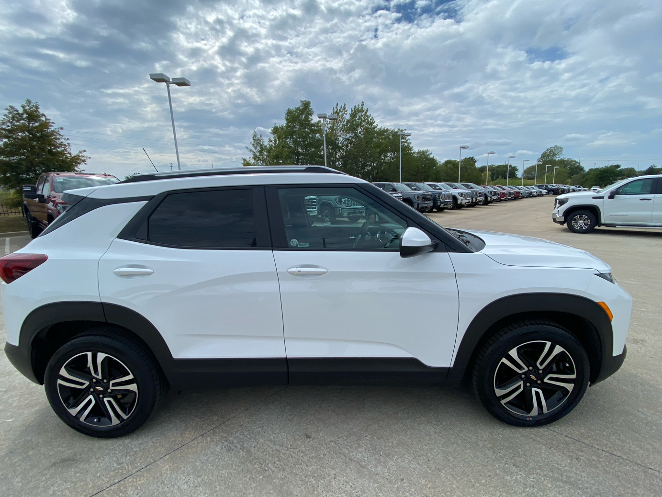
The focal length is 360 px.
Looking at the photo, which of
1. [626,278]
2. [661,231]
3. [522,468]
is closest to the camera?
[522,468]

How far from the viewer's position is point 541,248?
2.50 metres

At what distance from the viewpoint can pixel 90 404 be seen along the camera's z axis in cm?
233

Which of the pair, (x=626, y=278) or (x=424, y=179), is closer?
(x=626, y=278)

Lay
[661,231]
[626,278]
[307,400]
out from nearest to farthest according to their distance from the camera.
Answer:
[307,400], [626,278], [661,231]

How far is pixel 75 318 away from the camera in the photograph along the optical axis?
2.22 m

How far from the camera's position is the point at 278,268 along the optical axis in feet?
7.14

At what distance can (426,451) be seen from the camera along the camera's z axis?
2.20m

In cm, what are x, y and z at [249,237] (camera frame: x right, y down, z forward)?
(-50, -7, 226)

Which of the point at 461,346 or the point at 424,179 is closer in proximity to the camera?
the point at 461,346

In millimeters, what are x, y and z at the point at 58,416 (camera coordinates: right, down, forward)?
(-1778, 1093, 2394)

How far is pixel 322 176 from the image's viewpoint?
2.33 metres

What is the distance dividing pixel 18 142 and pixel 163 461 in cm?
1760

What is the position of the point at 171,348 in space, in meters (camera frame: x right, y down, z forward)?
(-0.99, 0.62, 2.26)

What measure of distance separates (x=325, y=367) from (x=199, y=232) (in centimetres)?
116

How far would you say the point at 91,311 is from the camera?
2.22m

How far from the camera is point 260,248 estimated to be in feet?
7.31

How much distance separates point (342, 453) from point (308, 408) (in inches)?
20.3

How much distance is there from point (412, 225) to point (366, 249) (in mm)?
325

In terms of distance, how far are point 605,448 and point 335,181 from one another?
2.32 metres

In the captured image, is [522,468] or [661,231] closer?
[522,468]

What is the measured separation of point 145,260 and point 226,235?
0.50 meters

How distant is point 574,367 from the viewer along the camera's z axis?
229 centimetres
